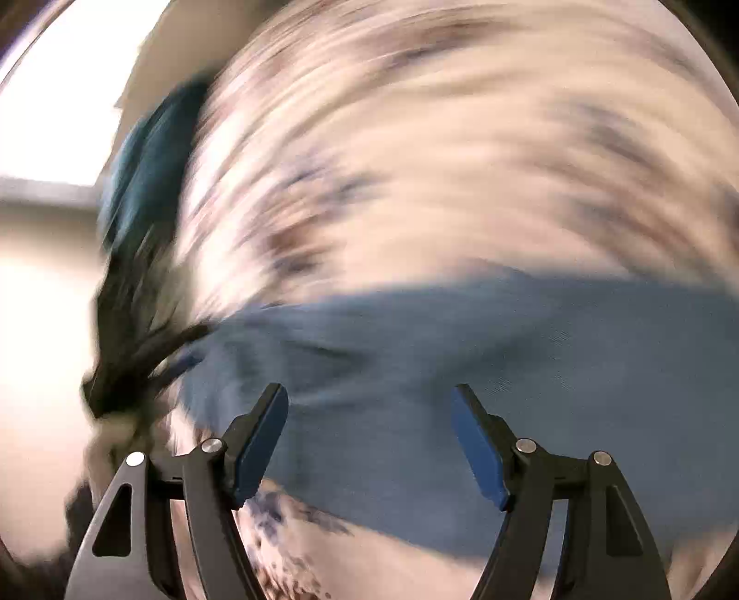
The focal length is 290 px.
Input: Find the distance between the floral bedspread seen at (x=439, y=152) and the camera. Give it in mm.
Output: about 257 mm
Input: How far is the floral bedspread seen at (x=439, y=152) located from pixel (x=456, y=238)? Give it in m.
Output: about 0.099 m
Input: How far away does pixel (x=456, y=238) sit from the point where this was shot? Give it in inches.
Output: about 9.4 in
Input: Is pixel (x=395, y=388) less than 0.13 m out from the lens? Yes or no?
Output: no
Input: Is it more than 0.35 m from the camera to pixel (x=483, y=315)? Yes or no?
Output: no
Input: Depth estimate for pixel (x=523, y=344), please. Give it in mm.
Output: about 193 mm
